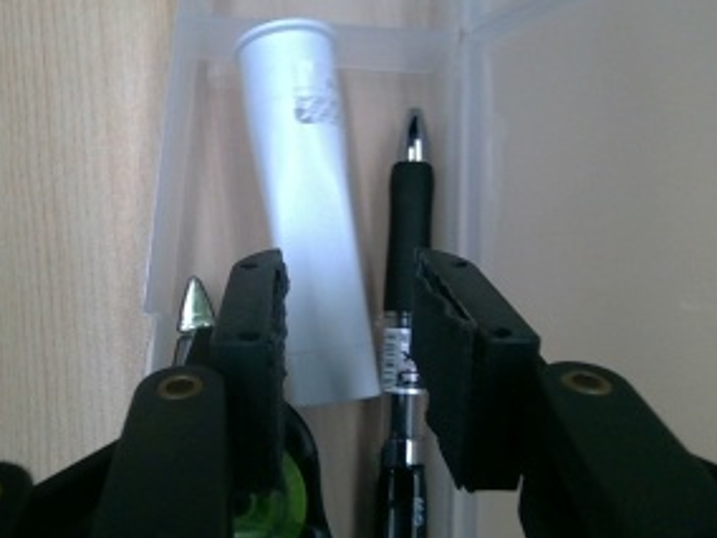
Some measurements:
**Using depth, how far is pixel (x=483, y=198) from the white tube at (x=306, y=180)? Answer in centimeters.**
roughly 5.1 cm

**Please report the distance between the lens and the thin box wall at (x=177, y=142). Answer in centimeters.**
It's about 14.4 cm away.

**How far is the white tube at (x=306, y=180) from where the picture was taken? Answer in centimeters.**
The depth is 12.9 cm.

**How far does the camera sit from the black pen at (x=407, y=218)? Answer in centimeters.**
I'd estimate 14.2 cm.

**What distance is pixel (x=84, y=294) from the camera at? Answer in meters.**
Roughly 0.136 m from the viewpoint.

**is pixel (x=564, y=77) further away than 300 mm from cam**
No

